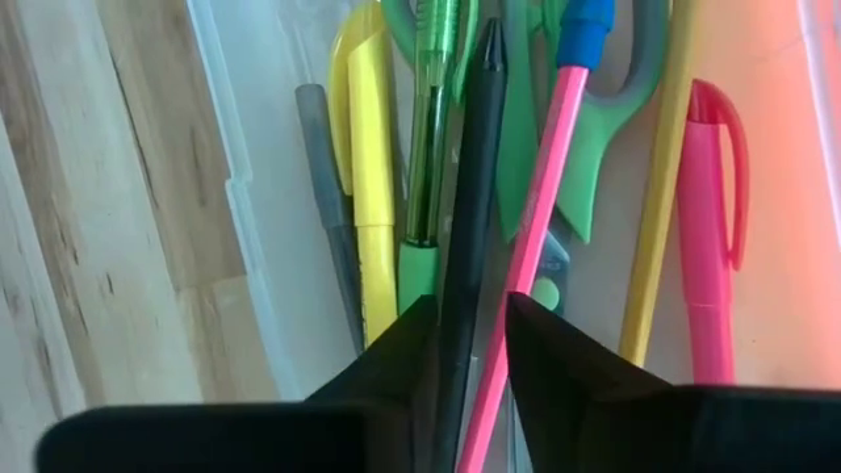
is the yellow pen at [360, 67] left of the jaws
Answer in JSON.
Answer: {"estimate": true}
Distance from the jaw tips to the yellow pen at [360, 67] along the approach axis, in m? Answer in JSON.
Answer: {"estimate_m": 0.028}
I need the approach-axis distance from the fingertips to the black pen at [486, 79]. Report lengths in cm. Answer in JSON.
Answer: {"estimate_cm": 2.0}
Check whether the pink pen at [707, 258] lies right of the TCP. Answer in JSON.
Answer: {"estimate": true}
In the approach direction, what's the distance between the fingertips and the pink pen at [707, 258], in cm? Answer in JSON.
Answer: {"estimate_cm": 0.8}
